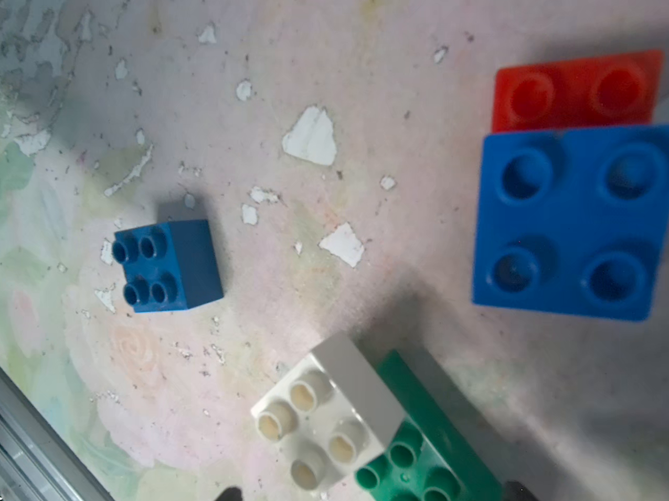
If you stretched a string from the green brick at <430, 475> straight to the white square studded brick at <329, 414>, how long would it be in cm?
3.9 centimetres or so.
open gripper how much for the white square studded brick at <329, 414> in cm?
The white square studded brick at <329, 414>: about 3.7 centimetres.
